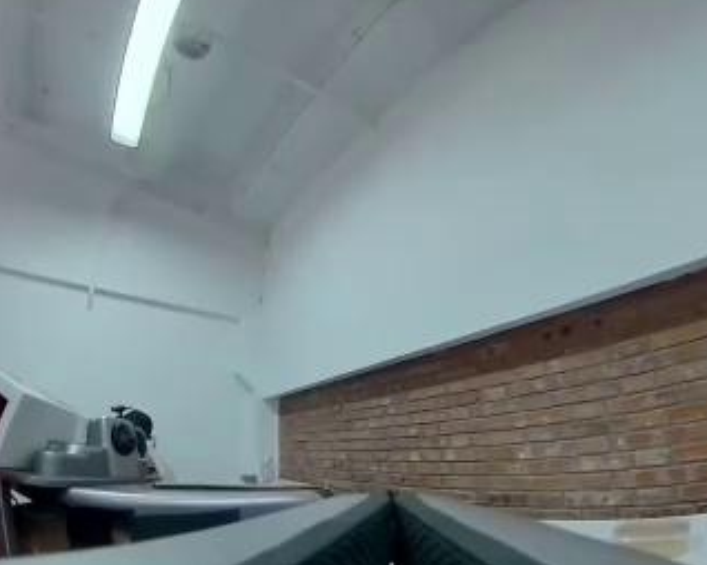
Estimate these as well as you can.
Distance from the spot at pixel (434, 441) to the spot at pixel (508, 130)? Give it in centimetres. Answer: Approx. 147.6cm.
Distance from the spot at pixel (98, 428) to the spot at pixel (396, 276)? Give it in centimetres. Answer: Approx. 163.0cm.
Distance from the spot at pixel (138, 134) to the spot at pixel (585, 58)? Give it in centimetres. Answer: Approx. 261.7cm.
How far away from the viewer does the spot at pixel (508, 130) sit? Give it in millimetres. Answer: Approx. 1390mm.
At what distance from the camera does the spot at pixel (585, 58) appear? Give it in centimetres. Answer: Approx. 113.1cm.
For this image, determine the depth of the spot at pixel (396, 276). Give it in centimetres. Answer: Approx. 173.4cm.
